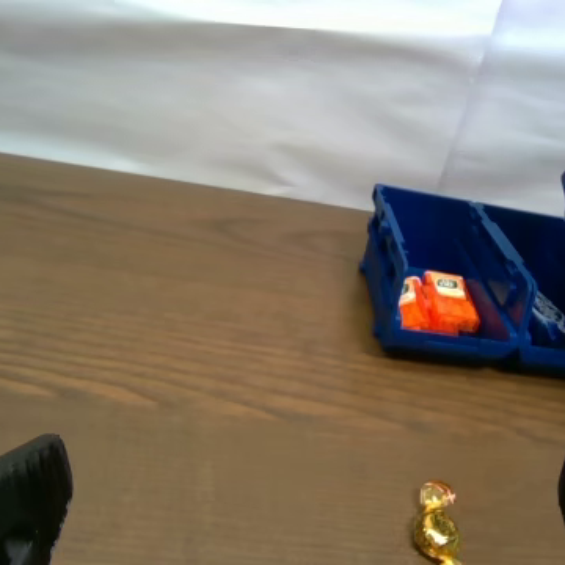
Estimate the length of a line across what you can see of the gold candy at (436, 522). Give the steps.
Actual span ≈ 2.0 cm
Edge pixels: (415, 524), (453, 522)
Apparent span = sqrt((453 - 415)^2 + (524 - 522)^2) = 38 px
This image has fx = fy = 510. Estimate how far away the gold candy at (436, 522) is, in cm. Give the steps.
Depth = focal length * actual span / apparent span = 510 * 2.0 / 38 = 26.8 cm
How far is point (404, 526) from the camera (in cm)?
27.8
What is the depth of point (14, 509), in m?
0.084
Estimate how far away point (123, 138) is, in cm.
58.5
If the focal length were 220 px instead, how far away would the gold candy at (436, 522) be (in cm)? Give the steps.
Depth = focal length * actual span / apparent span = 220 * 2.0 / 38 = 11.6 cm
